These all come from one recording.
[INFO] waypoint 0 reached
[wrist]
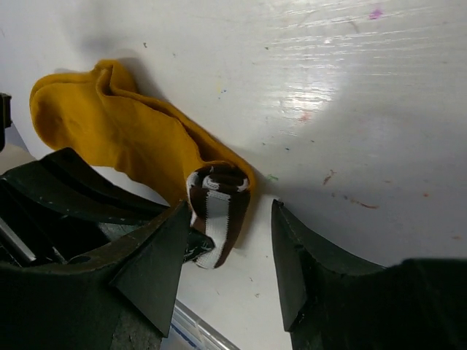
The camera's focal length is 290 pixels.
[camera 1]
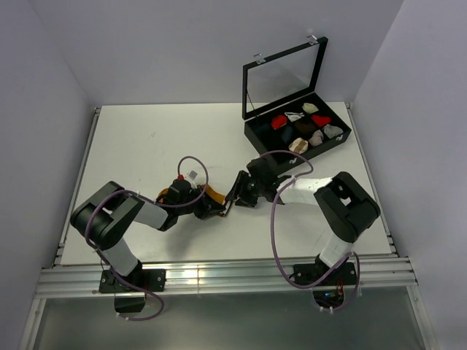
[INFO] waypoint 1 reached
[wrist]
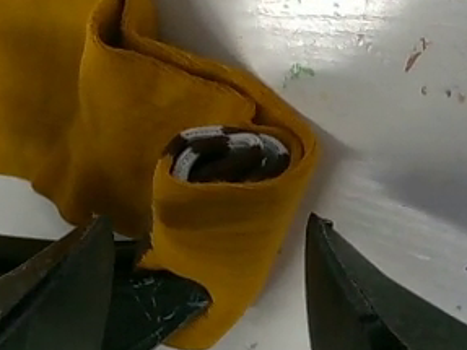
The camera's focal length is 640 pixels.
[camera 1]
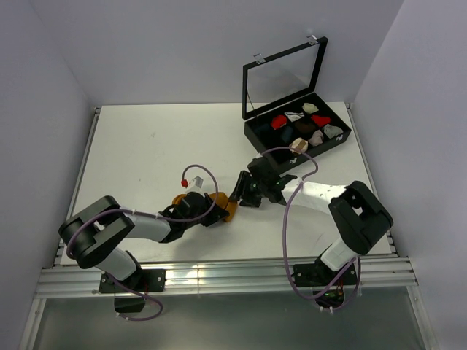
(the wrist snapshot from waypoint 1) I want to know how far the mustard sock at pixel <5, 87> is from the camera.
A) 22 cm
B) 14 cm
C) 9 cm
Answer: A
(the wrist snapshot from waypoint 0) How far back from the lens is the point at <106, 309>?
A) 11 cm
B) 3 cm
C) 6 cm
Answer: C
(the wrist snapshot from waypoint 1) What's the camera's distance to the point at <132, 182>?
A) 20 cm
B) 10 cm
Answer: A
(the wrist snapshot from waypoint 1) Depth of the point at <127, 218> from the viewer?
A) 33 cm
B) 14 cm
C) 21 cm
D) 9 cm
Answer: C
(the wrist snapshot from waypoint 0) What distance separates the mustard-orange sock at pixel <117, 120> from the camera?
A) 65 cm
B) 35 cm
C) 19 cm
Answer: C
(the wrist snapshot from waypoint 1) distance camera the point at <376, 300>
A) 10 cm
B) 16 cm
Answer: A
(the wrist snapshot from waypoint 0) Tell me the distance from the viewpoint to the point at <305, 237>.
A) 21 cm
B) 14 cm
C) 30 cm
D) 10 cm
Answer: D
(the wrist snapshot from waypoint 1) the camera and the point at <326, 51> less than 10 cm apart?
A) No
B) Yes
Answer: A
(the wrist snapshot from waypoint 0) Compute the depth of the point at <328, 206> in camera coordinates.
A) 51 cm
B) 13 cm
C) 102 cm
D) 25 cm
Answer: B
